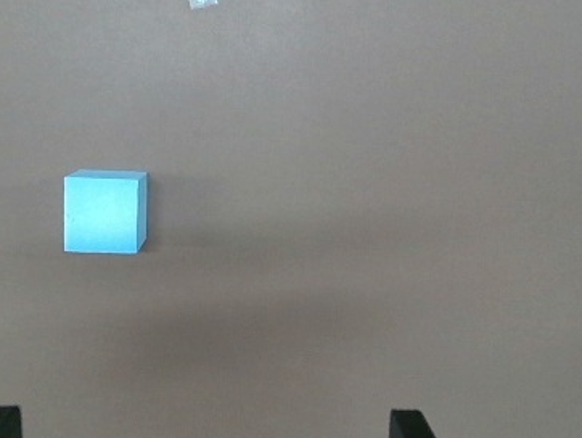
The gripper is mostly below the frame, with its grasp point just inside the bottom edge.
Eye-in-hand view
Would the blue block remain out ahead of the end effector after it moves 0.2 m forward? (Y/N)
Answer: Y.
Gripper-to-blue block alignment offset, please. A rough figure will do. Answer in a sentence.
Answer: To point right at the blue block, I need to shift 0.10 m to the left and 0.01 m up.
